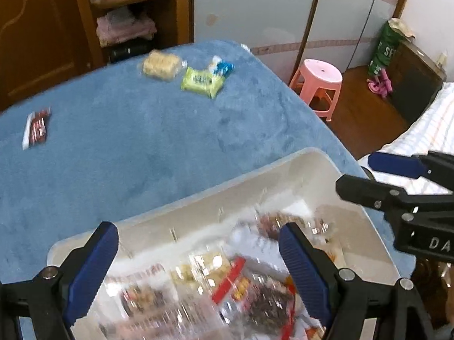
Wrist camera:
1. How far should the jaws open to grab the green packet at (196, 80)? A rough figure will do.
The green packet at (196, 80) is roughly 7 centimeters across.
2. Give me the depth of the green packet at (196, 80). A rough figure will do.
Looking through the camera, the green packet at (196, 80) is about 41 centimeters away.
